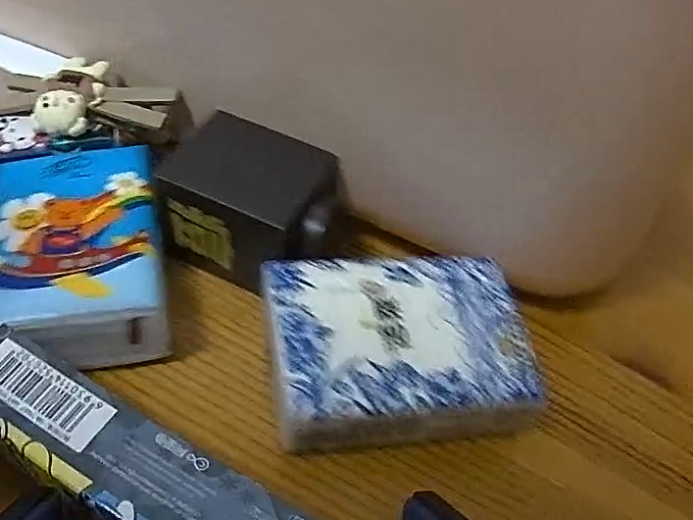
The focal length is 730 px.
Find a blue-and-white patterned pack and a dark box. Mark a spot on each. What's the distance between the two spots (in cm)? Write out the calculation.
Blue-and-white patterned pack: at (384, 350), depth: about 16.8 cm
Dark box: at (248, 195), depth: about 18.5 cm
Difference across the image: about 5.0 cm
Depth difference = 18.5 - 16.8 = 1.7 cm
Total distance = sqrt(difference across the image^2 + depth difference^2) = sqrt(5.0^2 + 1.7^2) = 5.3 cm
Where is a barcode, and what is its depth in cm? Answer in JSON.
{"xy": [19, 378], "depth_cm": 16.1}
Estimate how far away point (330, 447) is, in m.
0.175
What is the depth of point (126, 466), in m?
0.138
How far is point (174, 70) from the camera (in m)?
0.202
